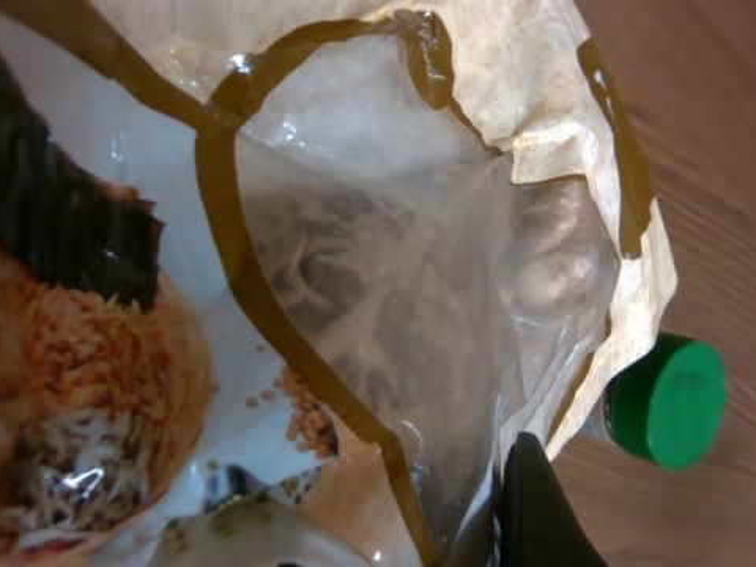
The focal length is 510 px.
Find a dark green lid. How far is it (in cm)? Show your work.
Location: (668, 392)
Endpoints: (648, 459), (688, 339)
Size in the image = √((688 - 648)² + (459 - 339)²) = 126 px
Real size ≈ 6.1 cm
Depth = focal length × real size / size in the image = 510 × 6.1 / 126 = 24.7 cm
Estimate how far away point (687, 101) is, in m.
0.358
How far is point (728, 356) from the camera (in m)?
0.426
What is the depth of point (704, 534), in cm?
44.0
